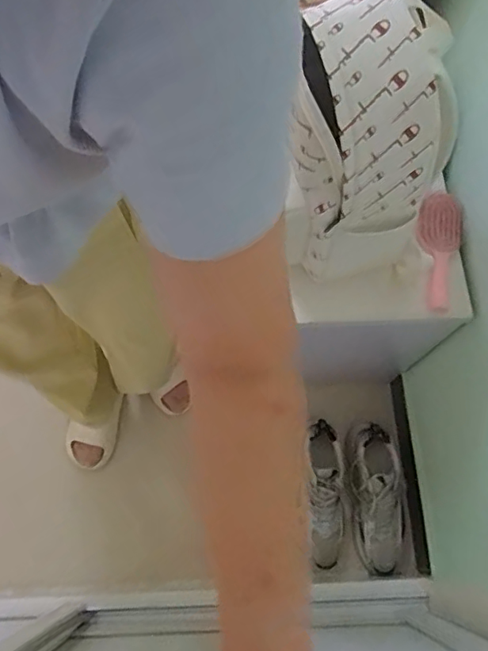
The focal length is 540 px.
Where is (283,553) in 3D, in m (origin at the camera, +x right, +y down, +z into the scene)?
(0.023, 0.131, 0.314)

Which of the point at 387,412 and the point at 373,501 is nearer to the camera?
the point at 373,501

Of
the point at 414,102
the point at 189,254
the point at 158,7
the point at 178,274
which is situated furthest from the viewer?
the point at 414,102

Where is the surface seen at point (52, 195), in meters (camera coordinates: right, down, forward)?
(-0.109, -0.074, 0.305)

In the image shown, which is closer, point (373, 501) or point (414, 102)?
point (414, 102)

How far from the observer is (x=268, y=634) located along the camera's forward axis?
30.3 centimetres

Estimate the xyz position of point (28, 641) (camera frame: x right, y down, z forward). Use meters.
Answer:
(-0.377, 0.551, 0.959)

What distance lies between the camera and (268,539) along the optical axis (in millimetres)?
319

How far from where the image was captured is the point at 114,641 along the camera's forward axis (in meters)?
0.947

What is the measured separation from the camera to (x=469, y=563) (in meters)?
1.002

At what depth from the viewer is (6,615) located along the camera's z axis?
102.6 centimetres

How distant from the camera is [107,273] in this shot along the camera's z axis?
2.382ft

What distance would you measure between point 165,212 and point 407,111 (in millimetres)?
469

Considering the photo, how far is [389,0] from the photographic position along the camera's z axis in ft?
1.937

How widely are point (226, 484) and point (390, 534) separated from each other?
3.014ft

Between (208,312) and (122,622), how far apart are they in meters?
0.903

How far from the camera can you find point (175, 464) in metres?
1.306

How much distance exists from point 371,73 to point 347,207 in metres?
0.160

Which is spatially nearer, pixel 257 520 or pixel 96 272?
pixel 257 520

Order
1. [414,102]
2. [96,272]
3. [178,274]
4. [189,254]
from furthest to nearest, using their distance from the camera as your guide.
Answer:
1. [96,272]
2. [414,102]
3. [178,274]
4. [189,254]

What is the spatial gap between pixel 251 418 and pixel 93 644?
0.826 meters

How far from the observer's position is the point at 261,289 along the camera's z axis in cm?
31.4

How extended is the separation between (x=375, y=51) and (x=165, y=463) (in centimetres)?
102.9
